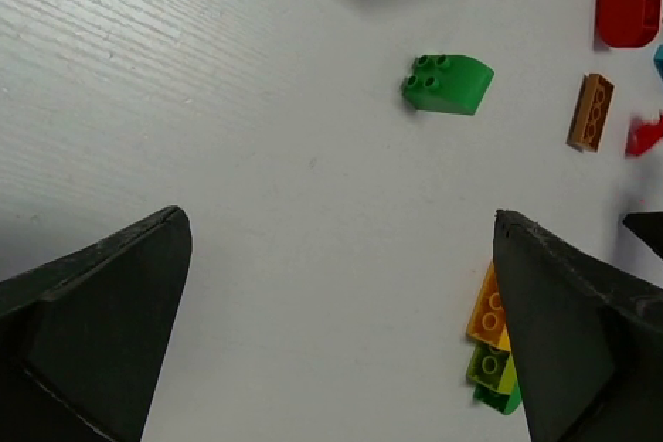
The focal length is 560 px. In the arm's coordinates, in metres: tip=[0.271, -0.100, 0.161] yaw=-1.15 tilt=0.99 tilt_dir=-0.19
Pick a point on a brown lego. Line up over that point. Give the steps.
Brown lego: pixel (594, 101)
Spot straight below the gripper: (142, 165)
Error right in the picture ≈ 0.383 m
Error up in the picture ≈ 0.024 m
Picture right, in the arm's axes = (cos(yaw), sin(yaw)) = (cos(-1.15), sin(-1.15)) = (0.408, -0.913)
Picture up, in the arm's axes = (-sin(yaw), cos(yaw)) = (0.913, 0.408)
Move = error right × picture right + error up × picture up = 0.383 × (0.408, -0.913) + 0.024 × (0.913, 0.408) = (0.178, -0.340) m
Target = tip + move = (0.271, -0.100) + (0.178, -0.340) = (0.449, -0.440) m
Distance to move = √(0.178² + (-0.340)²) = 0.384 m
Already lined up (within 0.02 m)? 0.384 ≥ 0.02, so no
